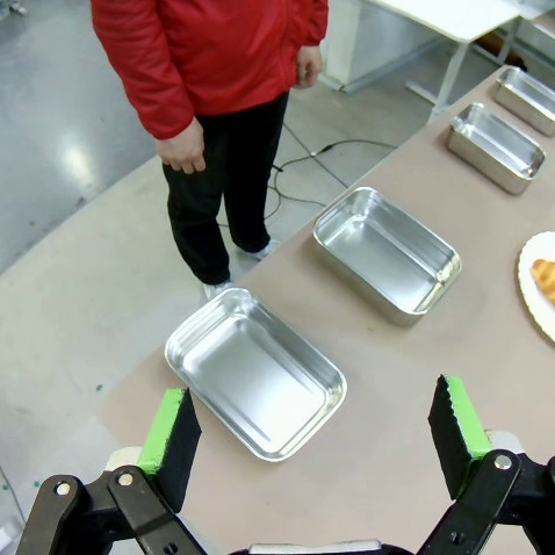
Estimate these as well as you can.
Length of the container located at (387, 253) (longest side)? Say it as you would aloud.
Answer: nineteen centimetres
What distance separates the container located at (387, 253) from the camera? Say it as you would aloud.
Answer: fifty-nine centimetres
